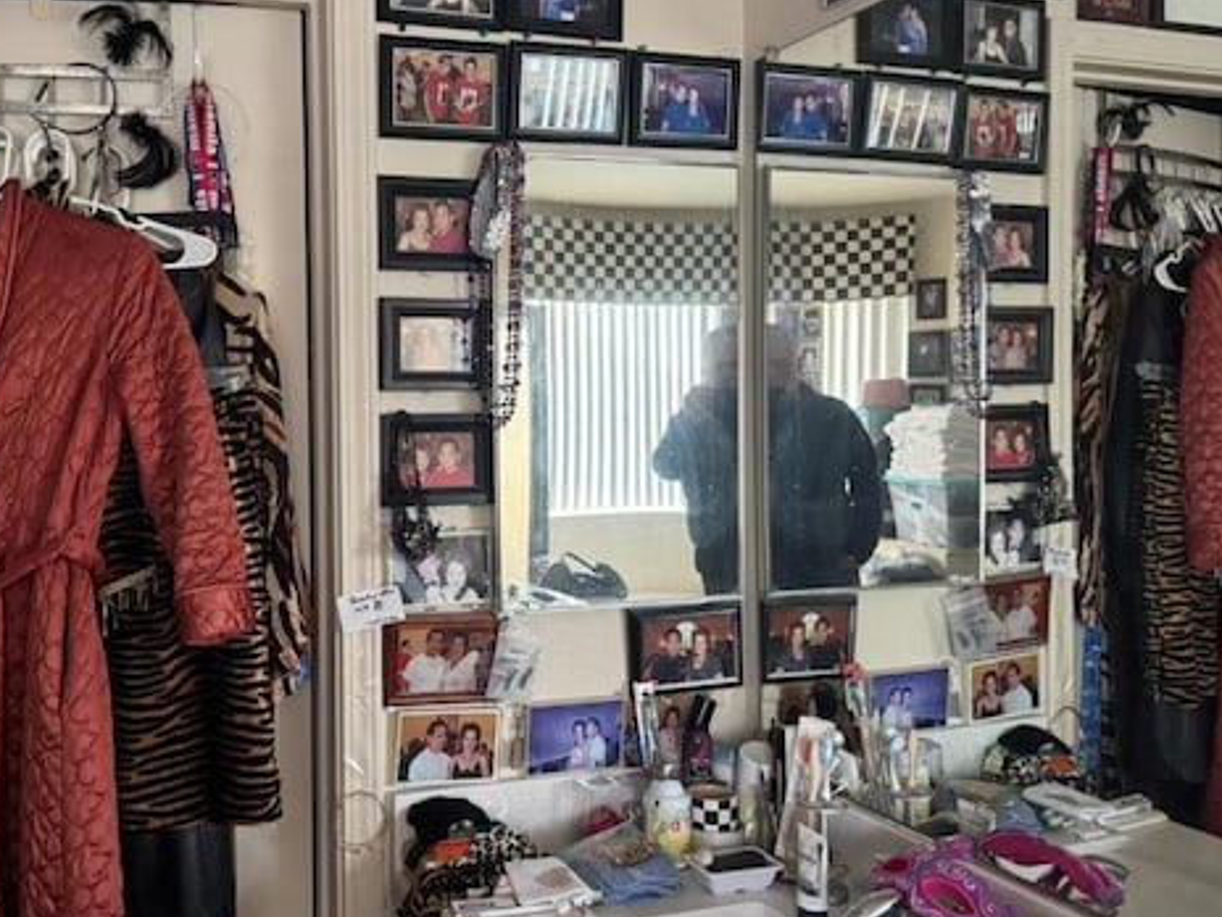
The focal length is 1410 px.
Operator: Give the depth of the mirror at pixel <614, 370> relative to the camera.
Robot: Around 2.21 m.
